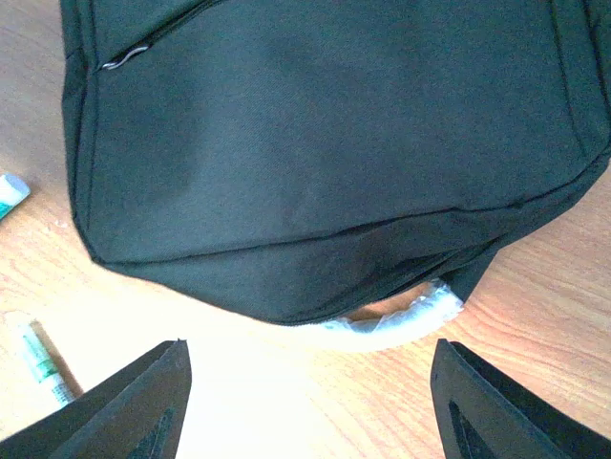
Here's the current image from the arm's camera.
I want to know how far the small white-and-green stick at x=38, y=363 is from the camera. 0.243 m
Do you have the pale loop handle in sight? yes
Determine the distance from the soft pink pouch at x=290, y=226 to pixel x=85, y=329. no soft pink pouch visible
